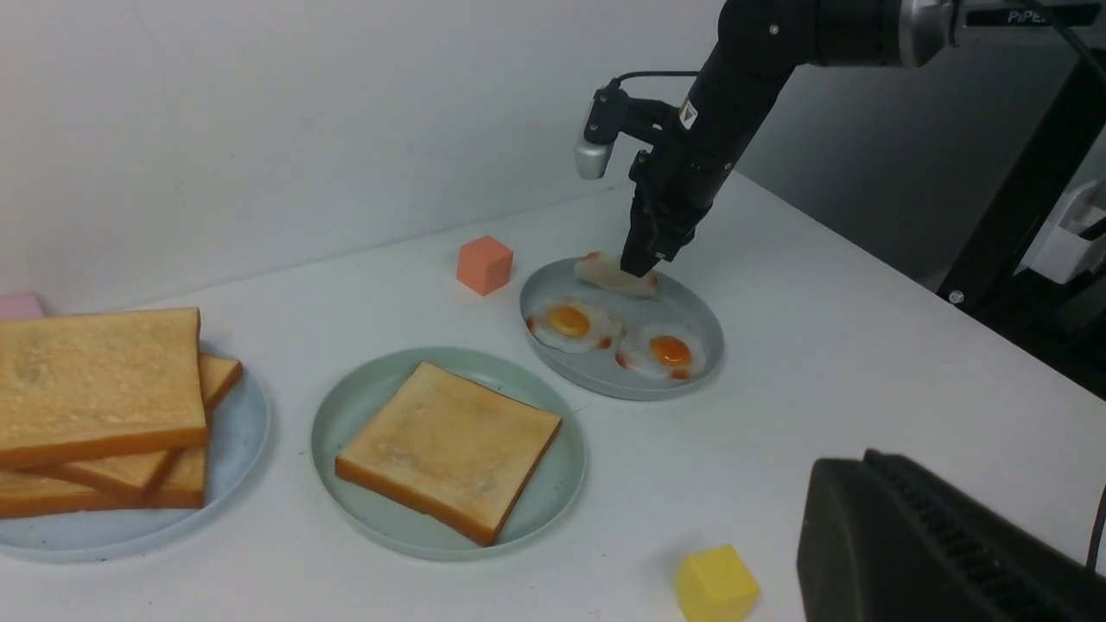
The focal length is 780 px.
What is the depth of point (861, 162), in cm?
127.2
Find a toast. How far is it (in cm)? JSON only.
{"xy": [447, 452], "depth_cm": 54.2}
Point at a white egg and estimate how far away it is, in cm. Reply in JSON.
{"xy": [662, 352], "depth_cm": 69.5}
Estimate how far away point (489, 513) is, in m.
0.506
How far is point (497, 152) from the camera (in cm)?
76.5
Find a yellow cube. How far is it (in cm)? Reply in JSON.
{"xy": [715, 584], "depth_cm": 47.9}
